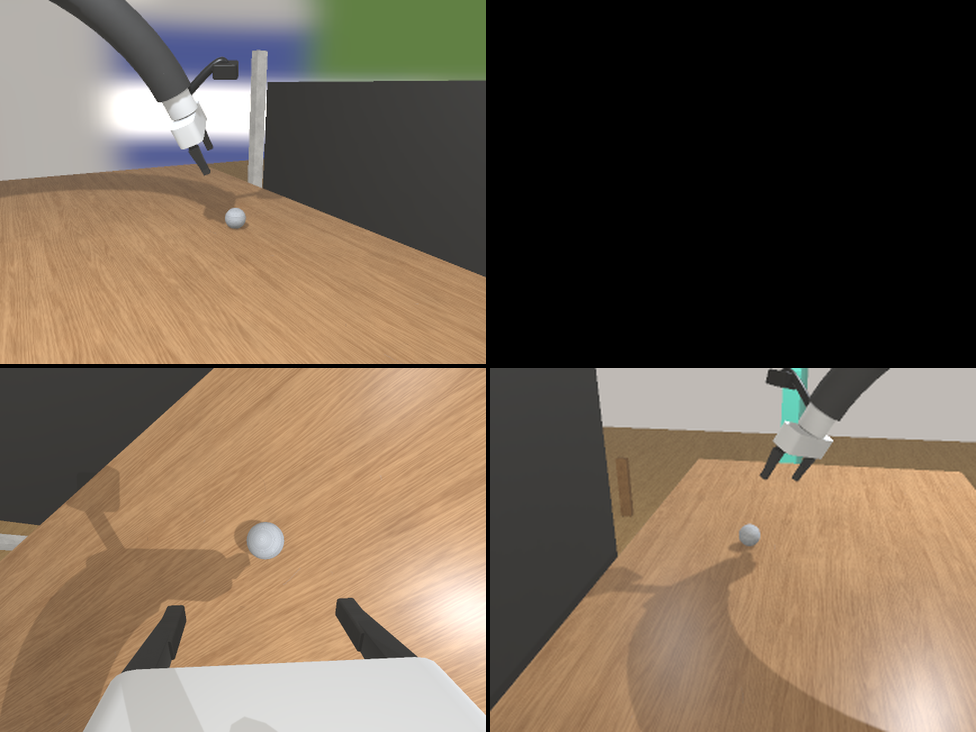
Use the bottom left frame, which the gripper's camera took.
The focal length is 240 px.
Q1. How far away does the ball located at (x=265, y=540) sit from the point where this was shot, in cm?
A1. 23.8 cm or so.

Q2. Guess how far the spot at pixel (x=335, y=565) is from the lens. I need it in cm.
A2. Roughly 25.7 cm from the viewpoint.

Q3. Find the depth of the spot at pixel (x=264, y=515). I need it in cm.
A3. It's about 28.0 cm away.

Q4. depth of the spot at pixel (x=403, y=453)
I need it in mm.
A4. Estimated at 244 mm.

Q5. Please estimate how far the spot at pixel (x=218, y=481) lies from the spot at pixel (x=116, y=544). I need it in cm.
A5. Looks like 16.9 cm.

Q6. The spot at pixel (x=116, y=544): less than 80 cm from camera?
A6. Yes

